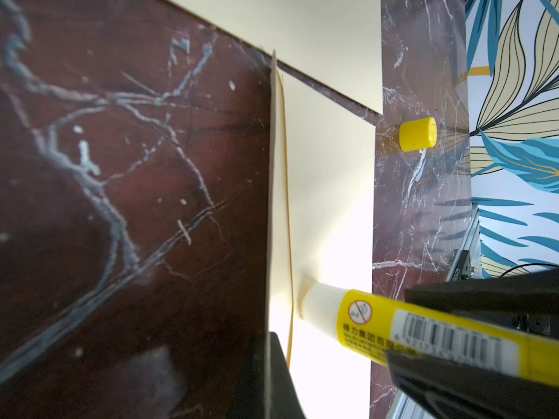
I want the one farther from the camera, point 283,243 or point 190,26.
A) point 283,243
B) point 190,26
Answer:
A
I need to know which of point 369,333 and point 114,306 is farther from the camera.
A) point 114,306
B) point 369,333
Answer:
B
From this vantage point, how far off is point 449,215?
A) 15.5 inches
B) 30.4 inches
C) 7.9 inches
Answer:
A
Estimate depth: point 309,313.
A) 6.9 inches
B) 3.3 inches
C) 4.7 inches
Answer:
C
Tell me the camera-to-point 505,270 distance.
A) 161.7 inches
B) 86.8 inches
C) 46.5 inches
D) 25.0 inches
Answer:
D
